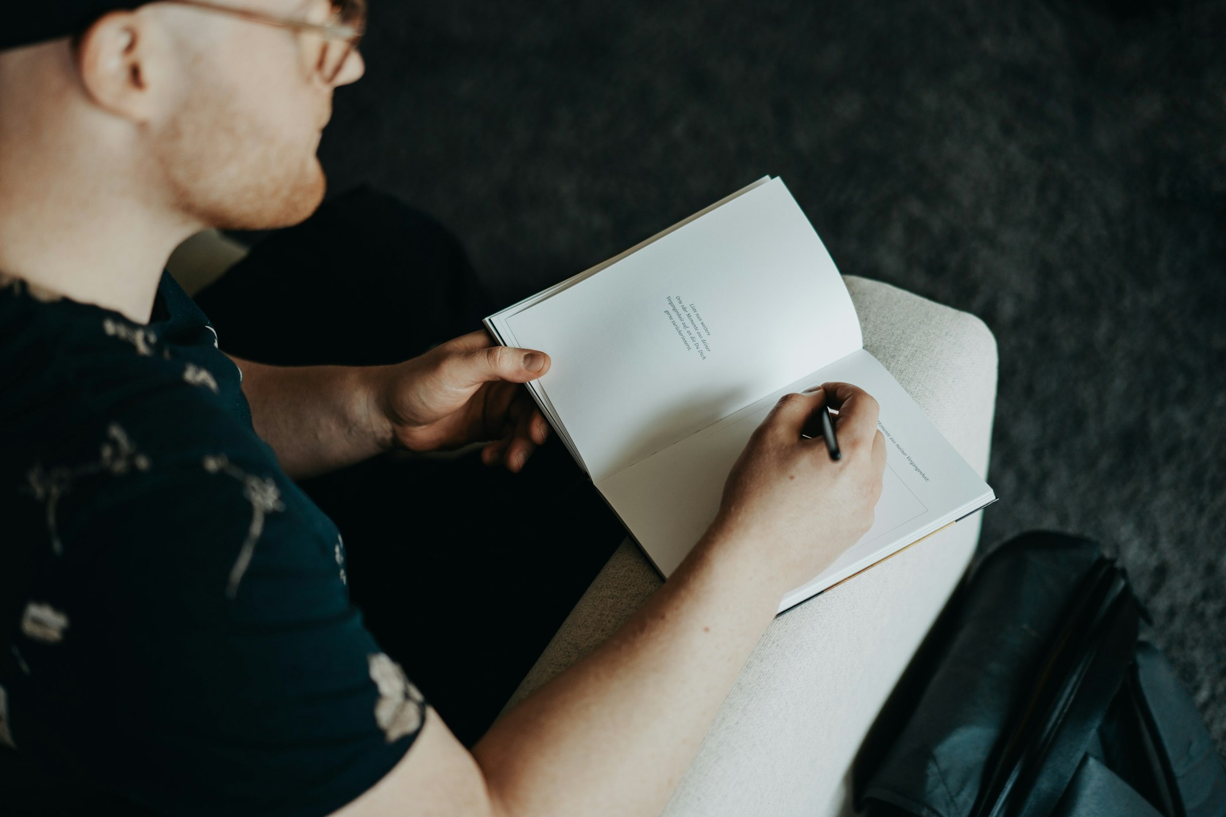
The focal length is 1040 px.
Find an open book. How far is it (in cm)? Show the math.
Position in the image: (721, 377)
Opposite edges: (540, 292), (989, 502)
Size in pixels = sqrt((989 - 540)**2 + (502 - 292)**2) = 496 px
True size ~ 29.0 cm
Depth = focal length * true size / size in pixels = 1040 * 29.0 / 496 = 60.8 cm
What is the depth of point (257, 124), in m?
0.477
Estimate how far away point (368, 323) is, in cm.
75.1
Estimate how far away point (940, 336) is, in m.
0.654
